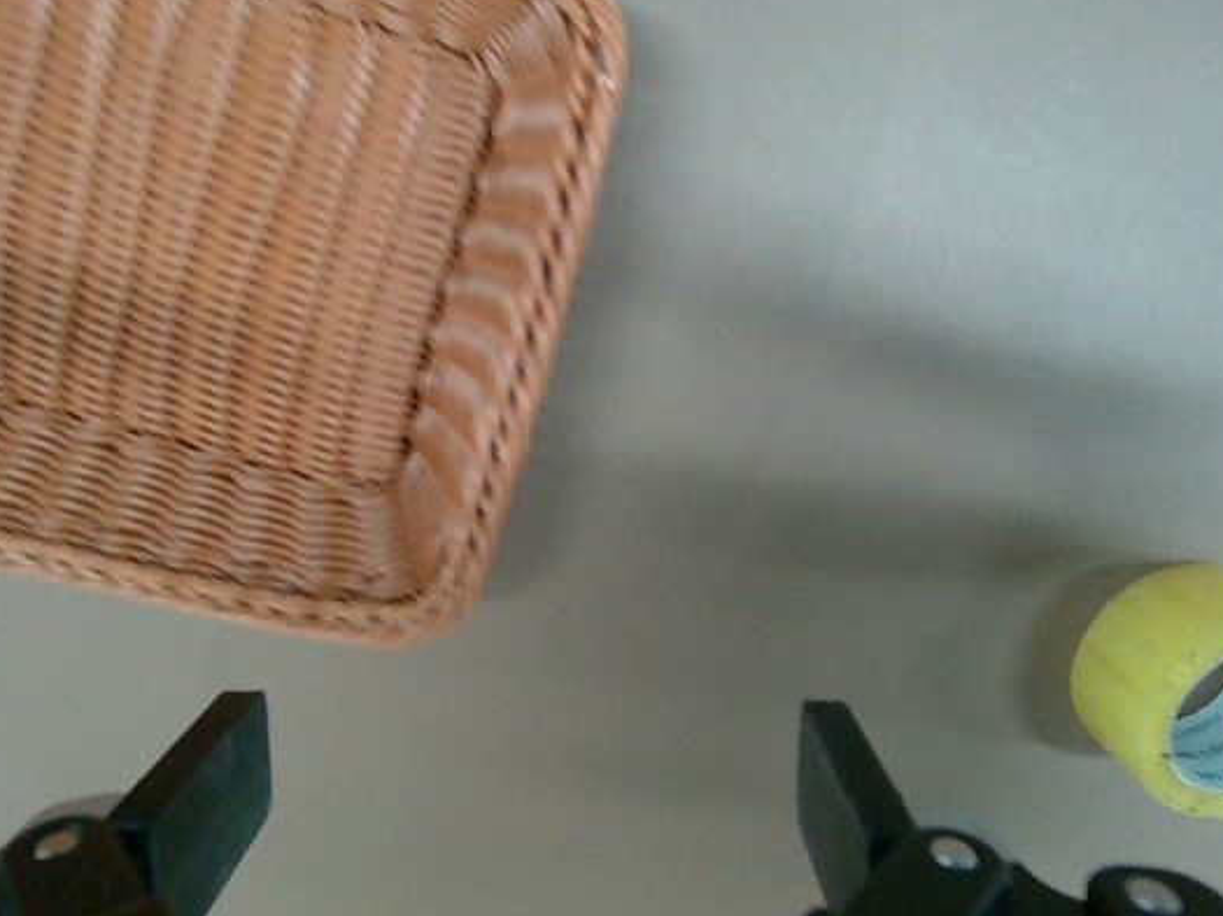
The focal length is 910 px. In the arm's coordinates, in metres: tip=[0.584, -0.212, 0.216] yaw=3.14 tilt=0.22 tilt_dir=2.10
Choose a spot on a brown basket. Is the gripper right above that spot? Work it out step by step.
Brown basket: at (224, 129)
Spot straight below the gripper: (509, 461)
Gap right in the picture ≈ -0.096 m
Gap up in the picture ≈ 0.114 m
Picture right, in the arm's axes = (cos(yaw), sin(yaw)) = (cos(3.14), sin(3.14)) = (-1.000, 0.002)
Picture up, in the arm's axes = (-sin(yaw), cos(yaw)) = (-0.002, -1.000)
Move = gap right · picture right + gap up · picture up = -0.096 · (-1.000, 0.002) + 0.114 · (-0.002, -1.000) = (0.096, -0.114) m
Target = tip + move = (0.584, -0.212) + (0.096, -0.114) = (0.680, -0.326) m
Length of the move = √(0.096² + (-0.114)²) = 0.149 m
Lined up (within 0.02 m)? 0.149 ≥ 0.02, so no
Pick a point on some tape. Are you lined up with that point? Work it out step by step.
Tape: at (1198, 670)
Spot straight below the gripper: (509, 461)
Gap right in the picture ≈ 0.297 m
Gap up in the picture ≈ -0.121 m
Picture right, in the arm's axes = (cos(yaw), sin(yaw)) = (cos(3.14), sin(3.14)) = (-1.000, 0.002)
Picture up, in the arm's axes = (-sin(yaw), cos(yaw)) = (-0.002, -1.000)
Move = gap right · picture right + gap up · picture up = 0.297 · (-1.000, 0.002) + (-0.121) · (-0.002, -1.000) = (-0.297, 0.122) m
Target = tip + move = (0.584, -0.212) + (-0.297, 0.122) = (0.287, -0.090) m
Length of the move = √((-0.297)² + 0.122²) = 0.321 m
Lined up (within 0.02 m)? 0.321 ≥ 0.02, so no
